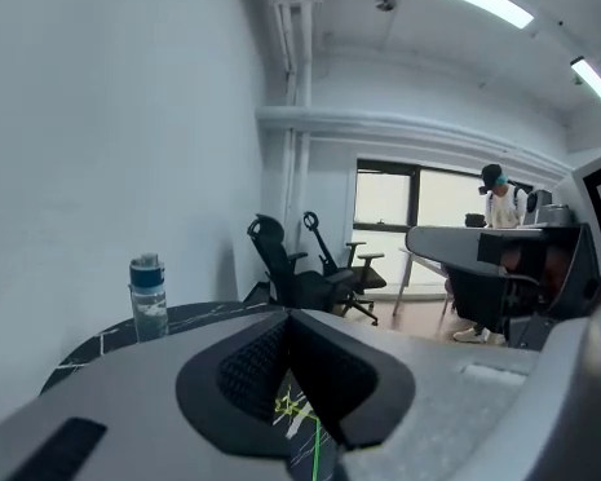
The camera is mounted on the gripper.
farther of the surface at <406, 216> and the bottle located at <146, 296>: surface at <406, 216>
